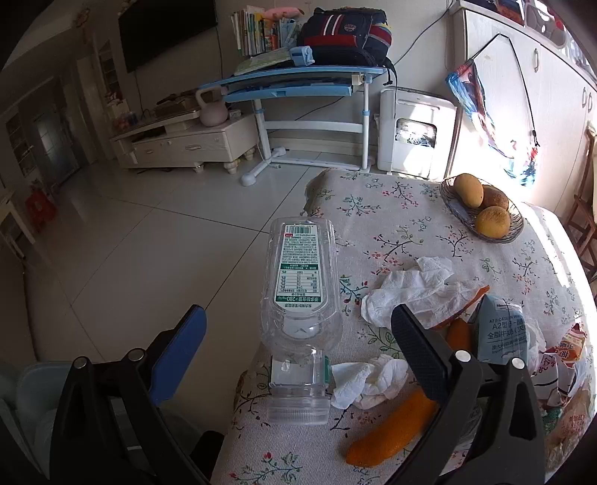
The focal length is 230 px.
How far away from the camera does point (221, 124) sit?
3.664 feet

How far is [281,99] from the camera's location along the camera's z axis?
3.836ft

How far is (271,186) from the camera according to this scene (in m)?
1.16

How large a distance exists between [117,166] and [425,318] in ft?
10.04

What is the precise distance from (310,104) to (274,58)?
17.06 inches

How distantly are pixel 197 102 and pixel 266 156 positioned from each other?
54.8 centimetres

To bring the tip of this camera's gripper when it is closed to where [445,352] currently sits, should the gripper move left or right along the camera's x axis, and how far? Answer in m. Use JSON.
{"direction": "right", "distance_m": 0.058}

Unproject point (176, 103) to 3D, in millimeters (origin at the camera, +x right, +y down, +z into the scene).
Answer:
(-758, -869, 1101)

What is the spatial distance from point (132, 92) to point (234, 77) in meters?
1.75

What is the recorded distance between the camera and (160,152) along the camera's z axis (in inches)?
53.47

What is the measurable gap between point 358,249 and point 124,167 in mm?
2409

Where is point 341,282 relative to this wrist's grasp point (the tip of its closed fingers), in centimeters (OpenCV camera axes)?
(4.2, 0.2, 8.2)

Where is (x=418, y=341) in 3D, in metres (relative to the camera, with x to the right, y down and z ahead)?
(0.051, 0.042, 0.082)

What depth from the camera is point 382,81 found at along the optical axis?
30.86 inches

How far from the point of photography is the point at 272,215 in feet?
3.26

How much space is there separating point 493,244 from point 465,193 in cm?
8.6

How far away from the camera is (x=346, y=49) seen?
0.56 meters

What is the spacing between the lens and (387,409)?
0.419 ft

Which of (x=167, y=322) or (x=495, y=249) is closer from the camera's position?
(x=495, y=249)

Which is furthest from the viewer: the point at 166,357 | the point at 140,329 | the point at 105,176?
the point at 105,176

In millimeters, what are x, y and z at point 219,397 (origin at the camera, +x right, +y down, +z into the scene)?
(-207, 410, 488)

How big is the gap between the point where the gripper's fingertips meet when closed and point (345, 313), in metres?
0.08

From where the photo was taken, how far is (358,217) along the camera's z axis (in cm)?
27.2

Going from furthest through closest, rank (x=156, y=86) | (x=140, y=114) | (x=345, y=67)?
(x=140, y=114) → (x=156, y=86) → (x=345, y=67)

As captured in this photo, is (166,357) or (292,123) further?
(292,123)

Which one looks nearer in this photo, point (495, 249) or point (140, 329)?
point (495, 249)

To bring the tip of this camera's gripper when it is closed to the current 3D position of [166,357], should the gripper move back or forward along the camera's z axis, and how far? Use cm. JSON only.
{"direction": "back", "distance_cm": 6.2}
